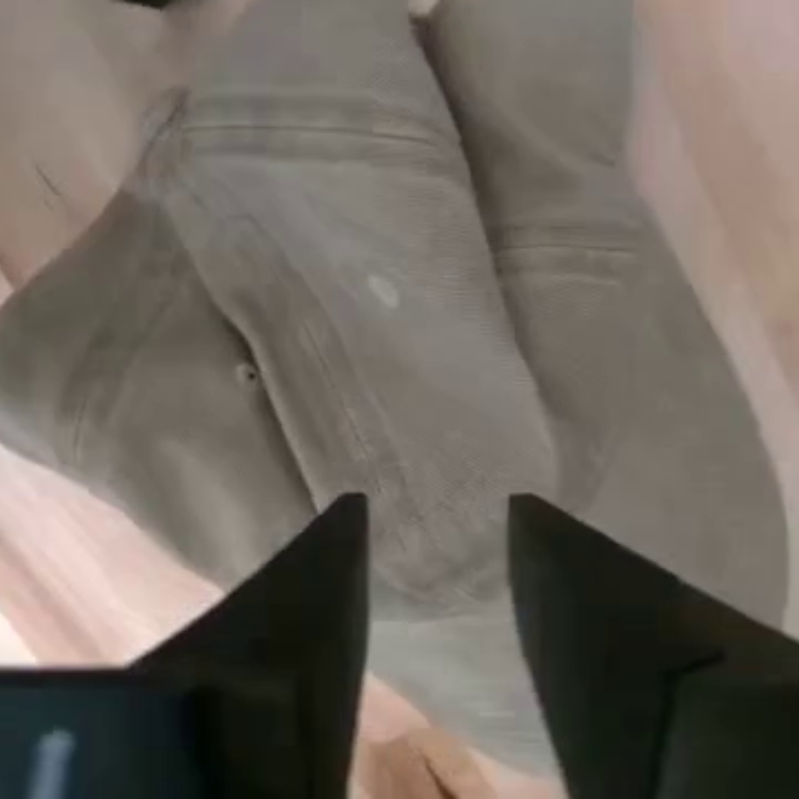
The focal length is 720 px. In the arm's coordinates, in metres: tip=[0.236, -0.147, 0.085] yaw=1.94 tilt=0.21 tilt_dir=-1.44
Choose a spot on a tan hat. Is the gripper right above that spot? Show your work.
Tan hat: at (396, 334)
Going straight down, the gripper lands at: (482, 397)
Gap right in the picture ≈ -0.021 m
Gap up in the picture ≈ 0.016 m
Picture right, in the arm's axes = (cos(yaw), sin(yaw)) = (cos(1.94), sin(1.94)) = (-0.361, 0.933)
Picture up, in the arm's axes = (-sin(yaw), cos(yaw)) = (-0.933, -0.361)
Move = gap right · picture right + gap up · picture up = -0.021 · (-0.361, 0.933) + 0.016 · (-0.933, -0.361) = (-0.007, -0.025) m
Goal = tip + move = (0.236, -0.147) + (-0.007, -0.025) = (0.229, -0.172) m
Distance to move = √((-0.007)² + (-0.025)²) = 0.026 m
Lined up (within 0.02 m)? 0.026 ≥ 0.02, so no
